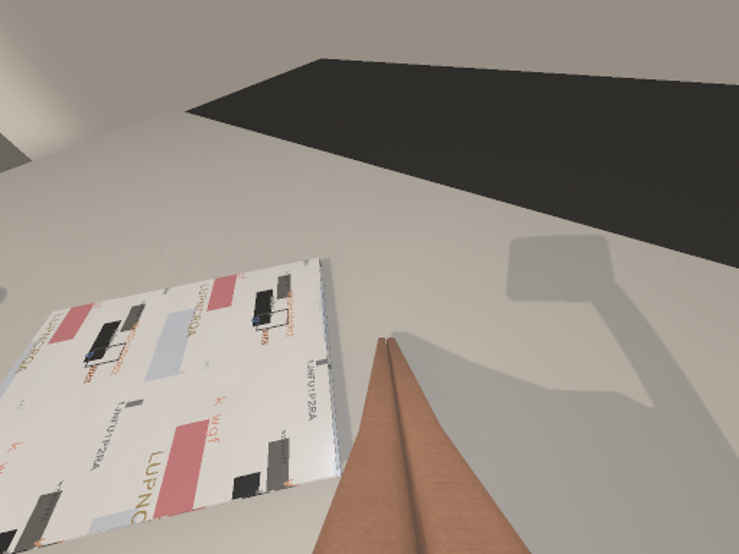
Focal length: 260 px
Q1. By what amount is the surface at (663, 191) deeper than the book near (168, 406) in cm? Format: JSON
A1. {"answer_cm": 149.1}

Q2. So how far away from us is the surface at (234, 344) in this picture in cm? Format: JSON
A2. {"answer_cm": 14.8}

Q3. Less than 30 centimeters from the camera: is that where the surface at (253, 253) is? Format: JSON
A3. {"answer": true}

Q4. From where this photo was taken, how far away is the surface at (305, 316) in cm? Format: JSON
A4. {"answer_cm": 15.5}

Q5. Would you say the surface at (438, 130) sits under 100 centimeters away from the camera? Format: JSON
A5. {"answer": false}

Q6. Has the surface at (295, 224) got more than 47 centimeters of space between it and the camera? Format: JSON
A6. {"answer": false}

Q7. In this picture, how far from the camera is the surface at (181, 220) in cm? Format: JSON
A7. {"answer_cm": 24.9}

